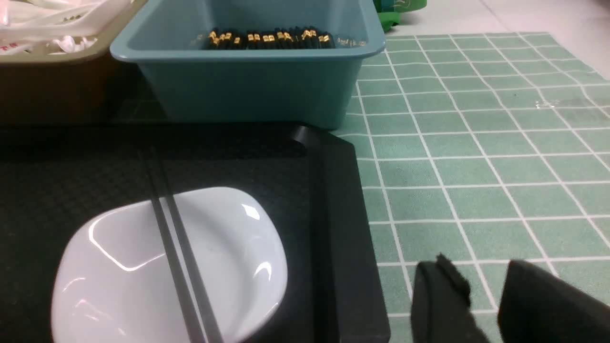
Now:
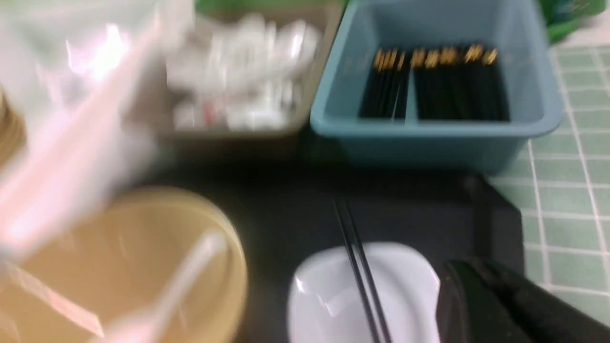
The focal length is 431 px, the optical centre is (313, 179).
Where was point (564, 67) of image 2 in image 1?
[392, 50]
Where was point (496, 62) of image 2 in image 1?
[329, 42]
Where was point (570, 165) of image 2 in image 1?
[401, 119]
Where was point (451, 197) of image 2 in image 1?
[283, 148]
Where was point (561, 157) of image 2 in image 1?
[393, 114]
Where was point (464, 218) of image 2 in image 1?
[298, 165]
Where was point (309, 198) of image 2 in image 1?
[109, 156]
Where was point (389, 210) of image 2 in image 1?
[212, 163]
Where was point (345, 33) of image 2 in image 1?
out of view
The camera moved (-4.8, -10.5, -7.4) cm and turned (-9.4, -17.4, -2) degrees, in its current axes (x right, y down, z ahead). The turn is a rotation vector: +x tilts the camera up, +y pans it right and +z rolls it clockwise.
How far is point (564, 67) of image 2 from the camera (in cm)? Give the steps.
In image 1: (392, 50)
Lens distortion: small
With the camera's turn undone = (392, 50) rotated by (9.4, 17.4, 2) degrees = (559, -47)
Disparity in y = -47 - 67 = -114 px
Pixels from centre = -47 - 179 = -226 px
Depth = (focal length * move down - pixels from centre * move ahead) / disparity = (431 * (-10.5) - (-226) * (-7.4)) / (-114) = (-4525.5 - 1672.4) / (-114) = -6197.9 / (-114) = 54.4 cm
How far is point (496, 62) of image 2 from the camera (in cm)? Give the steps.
In image 1: (329, 42)
Lens distortion: small
With the camera's turn undone = (329, 42) rotated by (9.4, 17.4, 2) degrees = (479, -50)
Disparity in y = -50 - 62 = -112 px
Pixels from centre = -50 - 179 = -229 px
Depth = (focal length * move down - pixels from centre * move ahead) / disparity = (431 * (-10.5) - (-229) * (-7.4)) / (-112) = (-4525.5 - 1694.6) / (-112) = -6220.1 / (-112) = 55.5 cm
